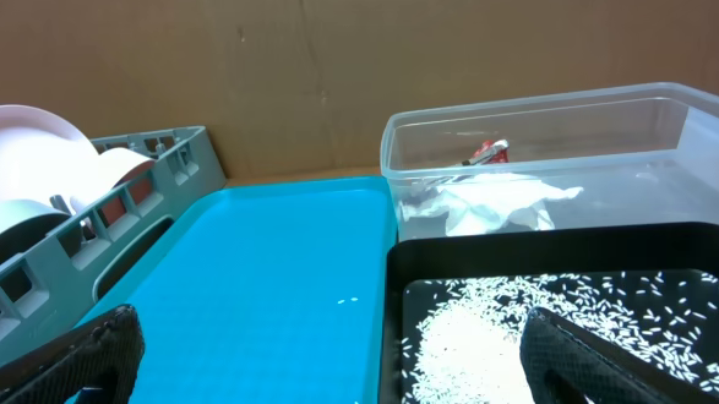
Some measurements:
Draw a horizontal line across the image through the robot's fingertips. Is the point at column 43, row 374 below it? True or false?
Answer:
true
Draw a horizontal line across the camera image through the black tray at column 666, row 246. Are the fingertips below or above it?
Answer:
below
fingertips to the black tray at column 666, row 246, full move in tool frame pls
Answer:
right 10.7 inches, down 4.3 inches, forward 7.9 inches
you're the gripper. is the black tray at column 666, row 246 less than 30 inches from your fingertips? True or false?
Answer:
true
